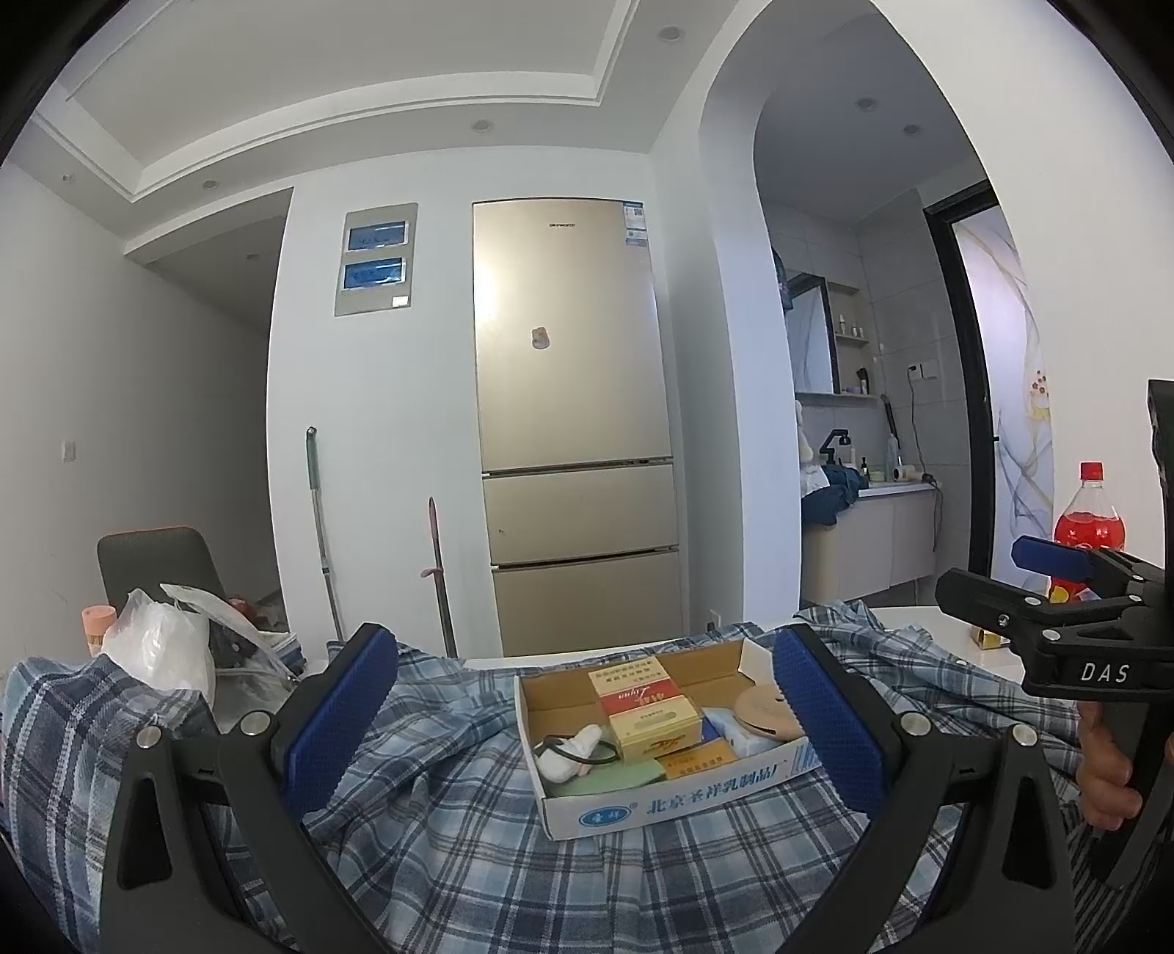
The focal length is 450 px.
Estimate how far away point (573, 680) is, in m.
0.399
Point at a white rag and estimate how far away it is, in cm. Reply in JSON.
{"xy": [577, 745], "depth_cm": 26.4}
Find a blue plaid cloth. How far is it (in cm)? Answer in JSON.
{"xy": [456, 830], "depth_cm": 22.6}
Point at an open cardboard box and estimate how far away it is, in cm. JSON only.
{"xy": [683, 797], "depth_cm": 23.0}
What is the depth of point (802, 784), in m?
0.244
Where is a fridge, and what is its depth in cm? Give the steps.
Position in the image: (573, 485)
Edges: (480, 430), (666, 415)
Size in the image = √((666 − 480)² + (430 − 415)²) = 187 px
Real size ≈ 51.2 cm
Depth = focal length × real size ÷ size in the image = 450 × 51.2 ÷ 187 = 123.2 cm
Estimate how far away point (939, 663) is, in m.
0.296
